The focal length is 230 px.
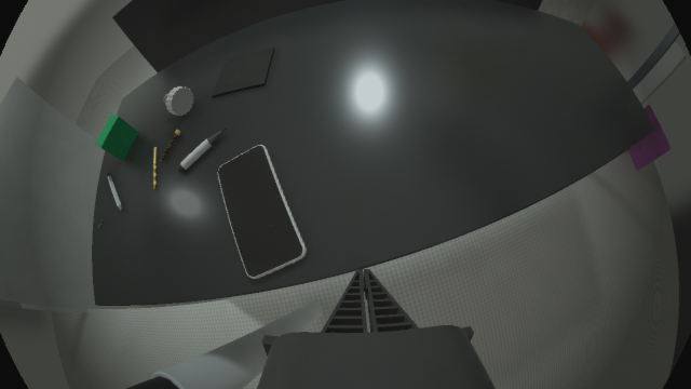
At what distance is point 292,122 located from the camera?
0.278 metres

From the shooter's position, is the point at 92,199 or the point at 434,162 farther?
the point at 92,199

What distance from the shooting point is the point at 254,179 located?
24.7 cm

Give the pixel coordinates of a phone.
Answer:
(259,214)

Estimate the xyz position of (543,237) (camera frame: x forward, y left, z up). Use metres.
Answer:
(1.022, -1.199, -0.258)

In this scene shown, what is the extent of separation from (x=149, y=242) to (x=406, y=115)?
1.291 feet

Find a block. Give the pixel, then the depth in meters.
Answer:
[117, 137], 0.268 meters

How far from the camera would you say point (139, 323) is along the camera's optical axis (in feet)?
3.328

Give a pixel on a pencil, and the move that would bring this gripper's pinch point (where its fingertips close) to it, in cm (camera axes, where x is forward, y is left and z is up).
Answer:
(114, 191), offset (11.1, 43.0, 6.3)

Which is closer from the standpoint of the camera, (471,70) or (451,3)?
(471,70)

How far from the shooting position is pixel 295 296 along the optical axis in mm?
1057

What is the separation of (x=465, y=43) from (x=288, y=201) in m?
0.399

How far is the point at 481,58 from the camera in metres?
0.300

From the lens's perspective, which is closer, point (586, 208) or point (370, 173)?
point (370, 173)

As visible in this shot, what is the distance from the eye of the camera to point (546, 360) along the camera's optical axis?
2.505ft

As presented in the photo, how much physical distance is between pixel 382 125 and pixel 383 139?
2.0 centimetres

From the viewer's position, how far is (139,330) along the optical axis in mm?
998

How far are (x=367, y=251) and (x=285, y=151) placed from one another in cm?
14.7

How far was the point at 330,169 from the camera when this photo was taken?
25.3 cm

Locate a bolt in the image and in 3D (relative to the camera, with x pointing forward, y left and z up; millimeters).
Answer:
(177,134), at (286, 261, 93)

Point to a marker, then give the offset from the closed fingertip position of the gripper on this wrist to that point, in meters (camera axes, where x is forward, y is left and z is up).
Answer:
(199,151), offset (0.107, 0.211, 0.116)

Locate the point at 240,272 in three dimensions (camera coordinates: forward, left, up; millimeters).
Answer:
(223, 114, -85)
